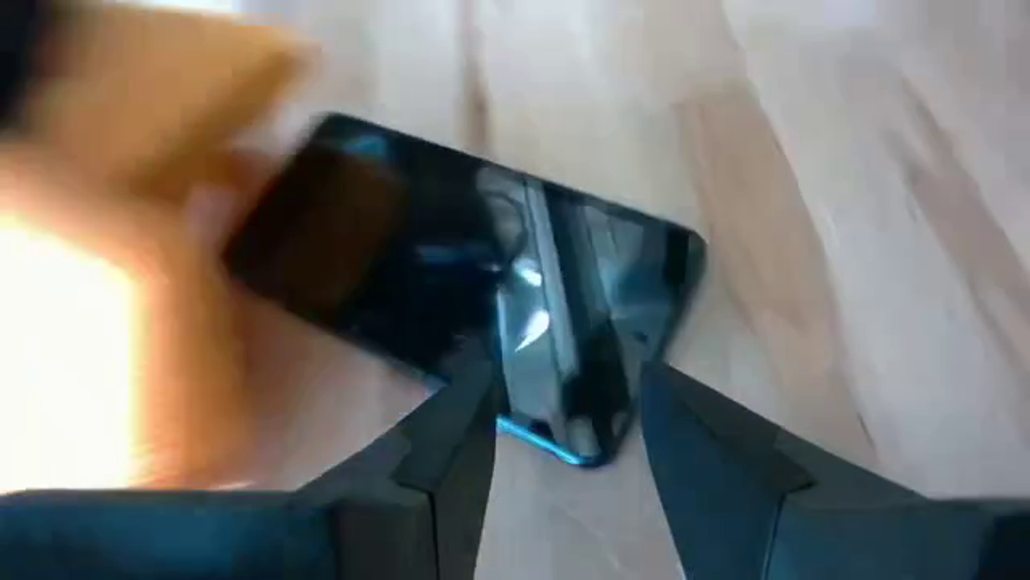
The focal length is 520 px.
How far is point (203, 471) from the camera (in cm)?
13.2
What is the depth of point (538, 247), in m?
0.160
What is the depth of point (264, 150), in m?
0.212
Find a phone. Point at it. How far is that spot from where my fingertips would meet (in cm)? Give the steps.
Where the fingertips would meet: pixel (567, 386), depth ~ 11.0 cm
Phone: pixel (430, 252), depth ~ 16.7 cm
Forward = object depth - fingertip depth = 16.7 - 11.0 = 5.7 cm
Right of the fingertips ~ -3.8 cm
Down from the fingertips ~ -3.3 cm
Total distance = sqrt(forward**2 + right**2 + down**2) = sqrt(5.7**2 + (-3.8)**2 + (-3.3)**2) = 7.6 cm
